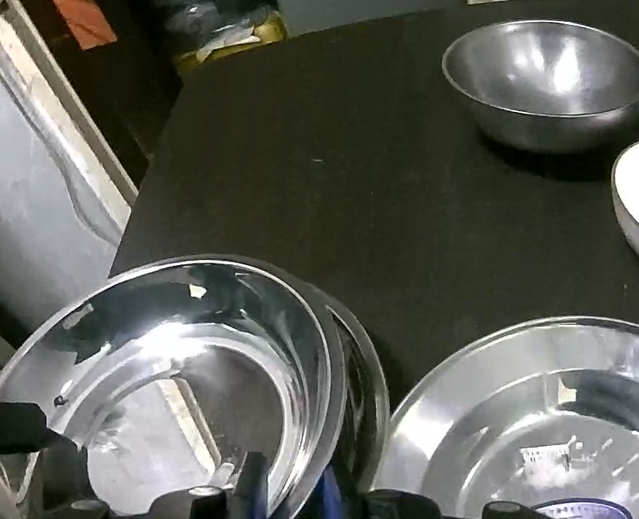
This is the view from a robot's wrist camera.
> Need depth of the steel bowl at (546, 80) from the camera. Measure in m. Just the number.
0.326
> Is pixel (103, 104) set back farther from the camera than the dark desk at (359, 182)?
Yes.
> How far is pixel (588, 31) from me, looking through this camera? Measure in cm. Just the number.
30.1
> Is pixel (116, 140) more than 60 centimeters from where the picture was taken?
Yes.
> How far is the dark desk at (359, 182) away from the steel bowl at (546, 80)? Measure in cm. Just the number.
14.5
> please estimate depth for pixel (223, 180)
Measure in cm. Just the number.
37.6
